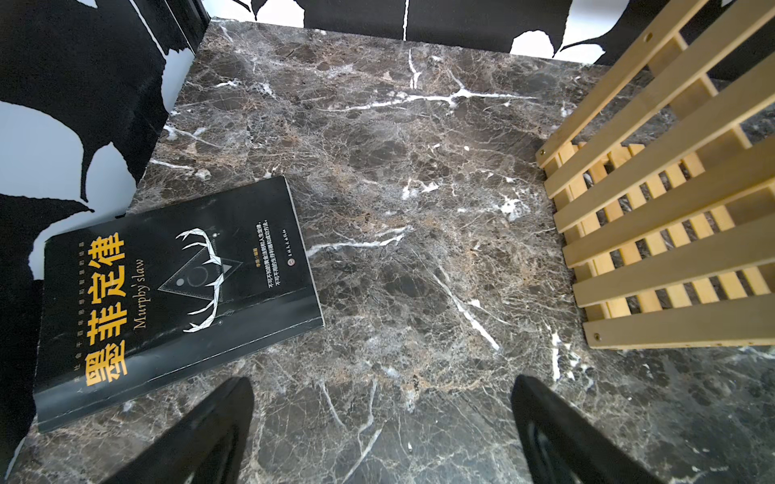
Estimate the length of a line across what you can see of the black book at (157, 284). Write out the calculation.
Physical span: about 14.7 cm
Endpoints: (138, 214), (183, 378)
Span in the image = sqrt((183 - 138)^2 + (378 - 214)^2) = 170 px
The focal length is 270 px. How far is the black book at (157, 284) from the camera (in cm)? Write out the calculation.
Depth = focal length * physical span / span in the image = 270 * 14.7 / 170 = 23.3 cm
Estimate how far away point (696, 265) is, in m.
0.17
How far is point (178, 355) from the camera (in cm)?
21.6
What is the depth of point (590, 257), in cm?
25.3
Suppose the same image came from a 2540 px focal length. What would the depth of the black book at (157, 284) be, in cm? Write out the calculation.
Depth = focal length * physical span / span in the image = 2540 * 14.7 / 170 = 219.6 cm
